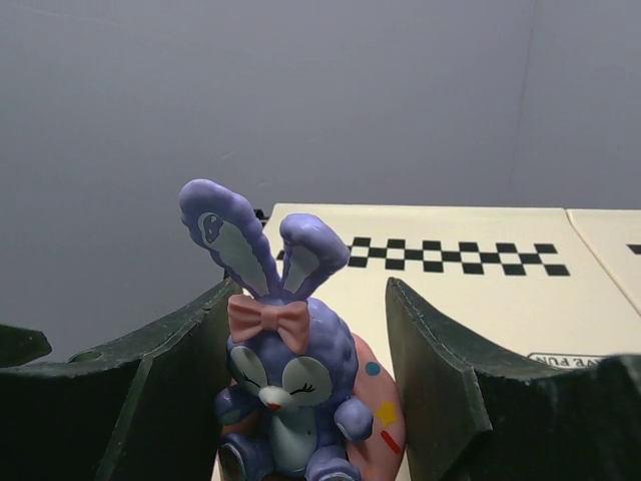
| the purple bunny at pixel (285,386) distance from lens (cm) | 9.6 |
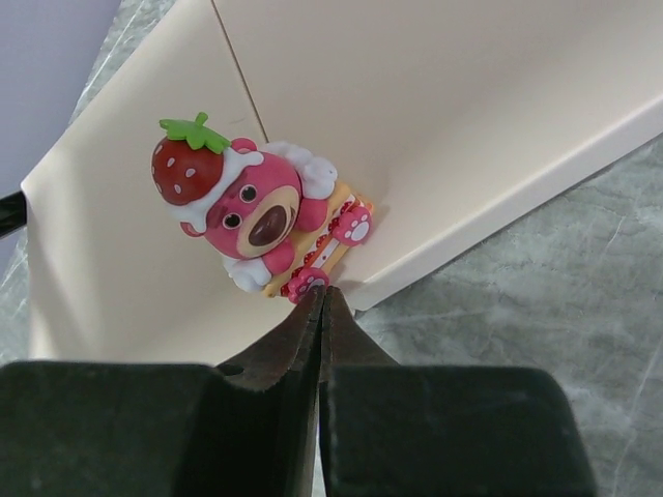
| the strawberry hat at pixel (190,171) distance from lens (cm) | 10.9 |
